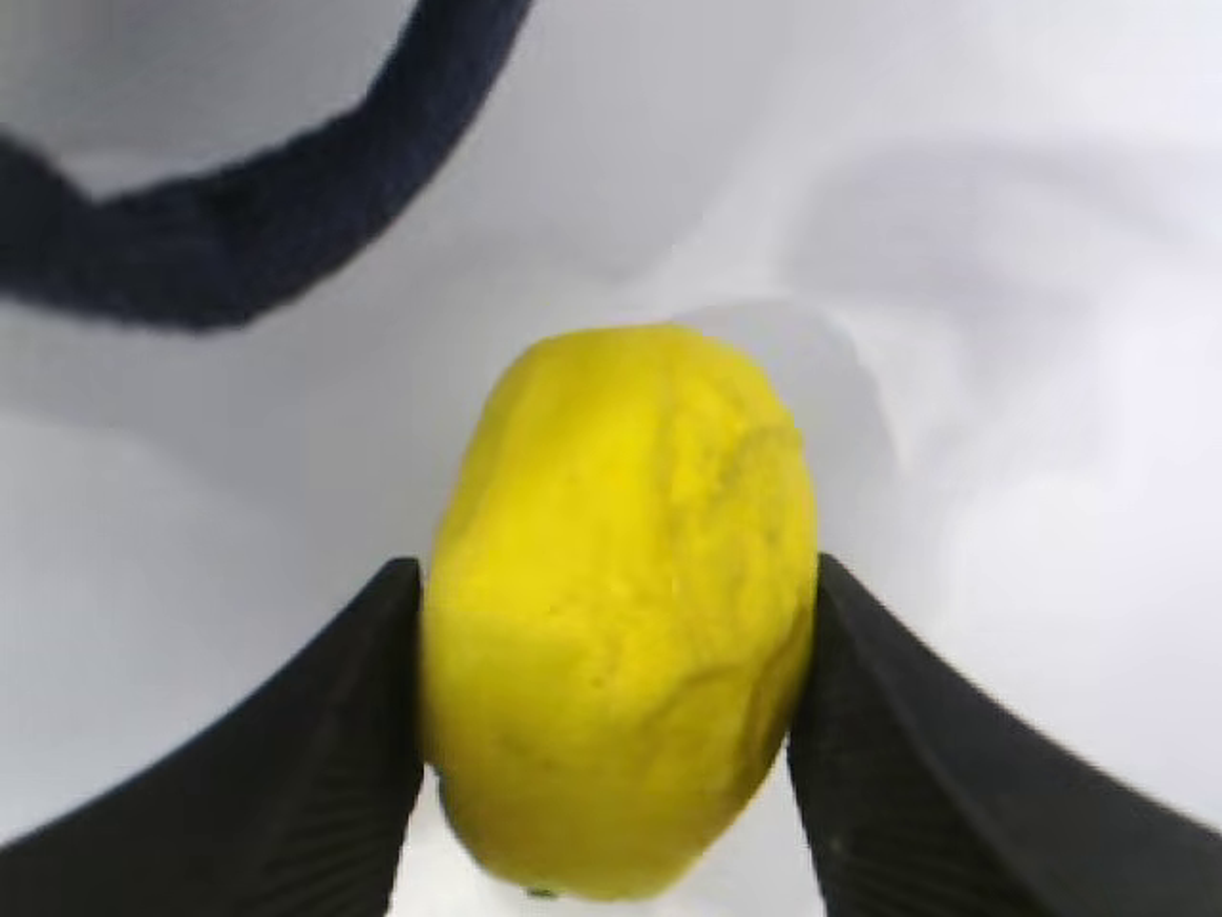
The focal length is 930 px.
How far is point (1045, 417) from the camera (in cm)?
15.8
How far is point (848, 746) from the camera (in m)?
0.093
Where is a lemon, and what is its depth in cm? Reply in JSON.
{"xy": [617, 619], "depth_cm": 9.1}
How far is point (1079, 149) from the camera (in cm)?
17.3
